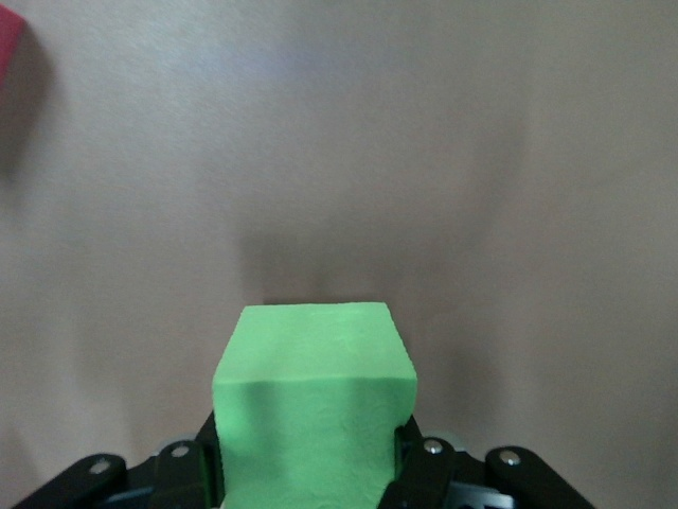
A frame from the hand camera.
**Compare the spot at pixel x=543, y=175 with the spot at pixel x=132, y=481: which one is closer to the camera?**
spot at pixel x=132, y=481

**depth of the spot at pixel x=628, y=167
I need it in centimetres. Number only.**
20.3

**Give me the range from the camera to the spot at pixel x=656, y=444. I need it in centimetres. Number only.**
24.6

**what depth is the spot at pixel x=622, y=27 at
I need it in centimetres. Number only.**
18.8

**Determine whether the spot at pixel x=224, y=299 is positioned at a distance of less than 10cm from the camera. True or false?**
False

